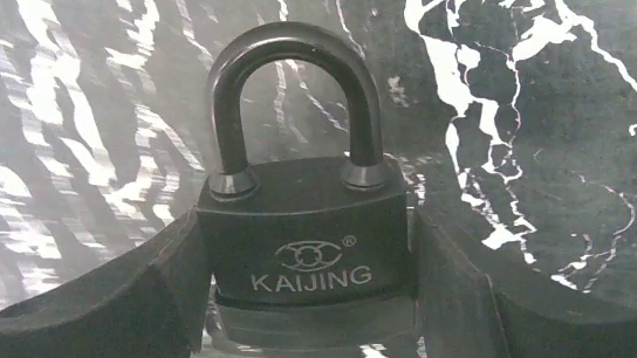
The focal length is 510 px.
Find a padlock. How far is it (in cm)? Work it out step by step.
Location: (302, 218)
Endpoints: (201, 193), (403, 177)
Apparent span = √((403 − 201)² + (193 − 177)²) = 203 px
True span ≈ 5.6 cm
Distance from the camera = focal length × true span / apparent span = 510 × 5.6 / 203 = 14.1 cm
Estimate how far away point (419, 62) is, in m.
0.181
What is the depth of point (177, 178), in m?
0.265
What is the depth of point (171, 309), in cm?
10.5
